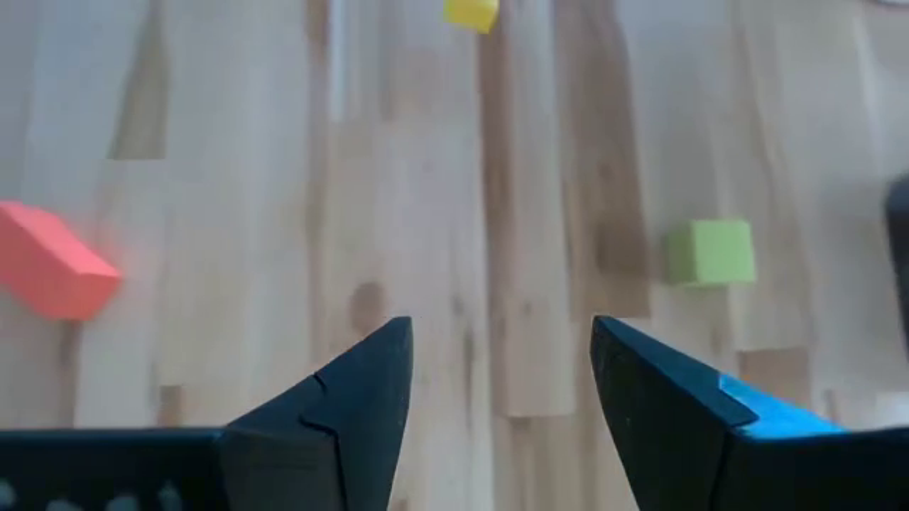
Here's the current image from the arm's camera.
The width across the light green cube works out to 2 in.
